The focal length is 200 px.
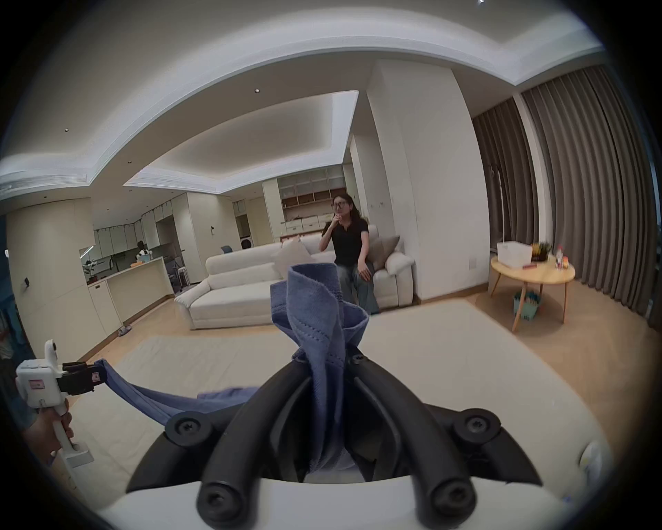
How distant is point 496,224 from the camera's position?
247.8cm

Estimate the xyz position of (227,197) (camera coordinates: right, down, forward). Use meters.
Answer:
(-3.496, -2.274, 5.786)

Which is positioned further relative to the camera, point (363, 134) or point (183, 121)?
point (363, 134)

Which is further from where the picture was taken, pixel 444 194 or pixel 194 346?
pixel 444 194

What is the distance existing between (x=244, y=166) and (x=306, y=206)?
206.6 cm

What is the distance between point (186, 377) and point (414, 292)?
5.908 feet

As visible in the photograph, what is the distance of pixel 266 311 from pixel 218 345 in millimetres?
1025

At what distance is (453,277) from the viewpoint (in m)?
1.568

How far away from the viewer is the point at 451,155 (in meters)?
1.288

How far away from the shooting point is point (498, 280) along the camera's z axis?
138.2 cm

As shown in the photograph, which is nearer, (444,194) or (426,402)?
(426,402)

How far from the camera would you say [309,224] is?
5545 mm

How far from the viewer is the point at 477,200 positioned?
1.377m

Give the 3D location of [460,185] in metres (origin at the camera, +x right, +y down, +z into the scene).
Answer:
(1.112, -0.685, 1.350)

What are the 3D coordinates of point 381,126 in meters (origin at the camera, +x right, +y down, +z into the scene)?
(0.502, -1.374, 1.584)

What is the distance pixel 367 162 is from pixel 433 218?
2.275 m

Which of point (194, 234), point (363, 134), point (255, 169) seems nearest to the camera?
point (363, 134)

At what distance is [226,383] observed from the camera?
552 millimetres

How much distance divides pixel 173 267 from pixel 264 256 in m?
3.871

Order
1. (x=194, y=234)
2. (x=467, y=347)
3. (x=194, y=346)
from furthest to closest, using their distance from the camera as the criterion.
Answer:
(x=194, y=234) → (x=194, y=346) → (x=467, y=347)

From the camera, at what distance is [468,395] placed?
34.7 cm

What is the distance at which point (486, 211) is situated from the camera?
4.585 feet

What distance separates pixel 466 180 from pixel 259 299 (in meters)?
2.209
